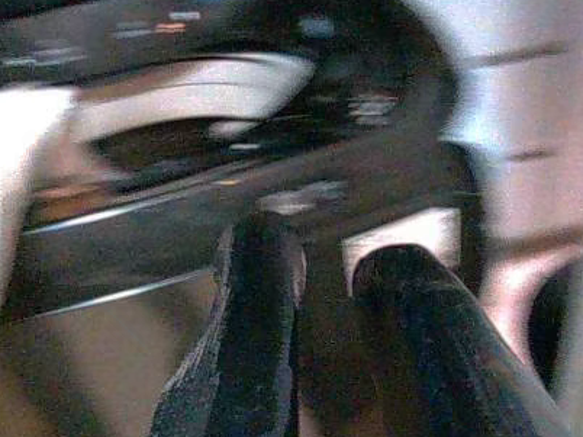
(1) Could you estimate how far the surface at (261, 334) is from the camera? Roughly is fine. Spell it out.
Solution: sixty-eight millimetres
(2) Would the surface at (453, 308) be more than 200 millimetres from the camera in this shot?
Solution: no
(3) Seen from the camera, which is farther off, the surface at (35, 234) or the surface at (195, 350)?
Solution: the surface at (35, 234)
(4) Quick one: depth of the surface at (440, 381)? Roughly is fine. Spell it out.
Solution: sixty-four millimetres
(5) closest to cam between the surface at (106, 259) and the surface at (255, 376)?
Solution: the surface at (255, 376)
(6) How far from the surface at (261, 334) is the surface at (255, 376)? Roughly is fine. Spell it out.
Solution: six millimetres
